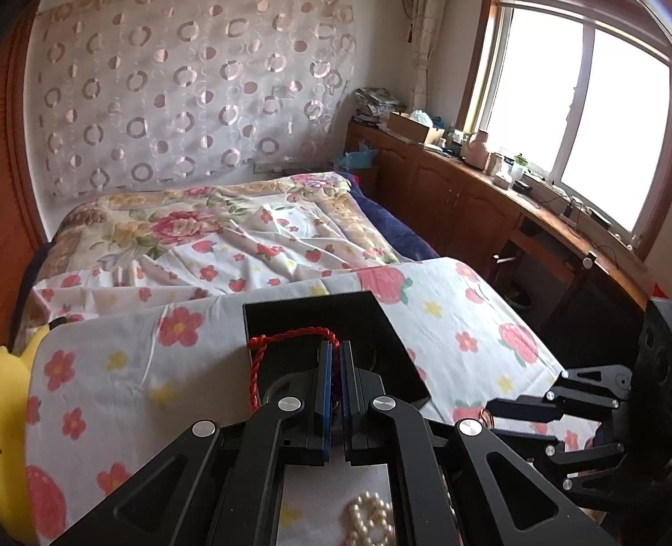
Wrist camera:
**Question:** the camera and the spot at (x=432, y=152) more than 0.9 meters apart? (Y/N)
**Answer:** Y

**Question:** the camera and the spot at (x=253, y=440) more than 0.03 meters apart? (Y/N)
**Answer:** Y

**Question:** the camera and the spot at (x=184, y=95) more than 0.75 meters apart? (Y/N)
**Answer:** Y

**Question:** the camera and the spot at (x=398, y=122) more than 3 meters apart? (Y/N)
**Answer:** N

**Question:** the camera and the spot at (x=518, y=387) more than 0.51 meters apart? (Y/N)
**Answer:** N

